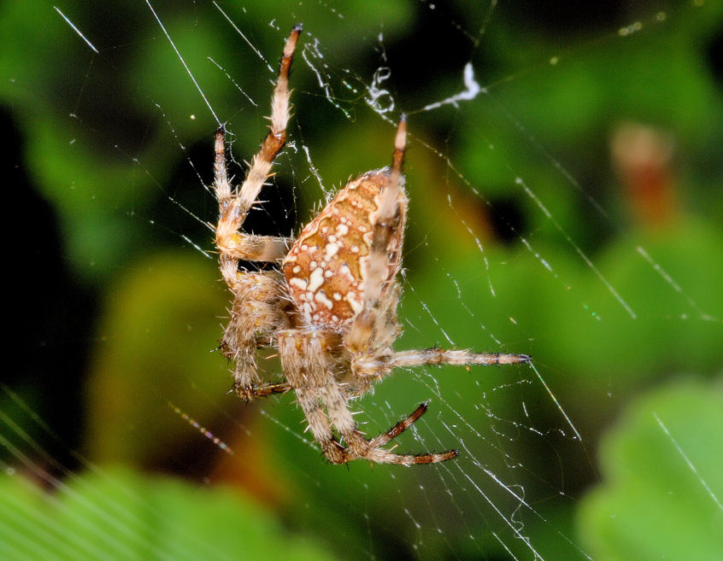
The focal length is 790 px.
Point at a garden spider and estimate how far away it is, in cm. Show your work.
Position in the image: (323, 295)
Opposite edges: (289, 35), (371, 458)
Span in pixels = sqrt((371 - 289)^2 + (458 - 35)^2) = 431 px
Real span: about 2.7 cm
Depth = focal length * real span / span in pixels = 790 * 2.7 / 431 = 4.9 cm
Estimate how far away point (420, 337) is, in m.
0.059
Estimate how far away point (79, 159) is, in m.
0.066
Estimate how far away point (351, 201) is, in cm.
4.6
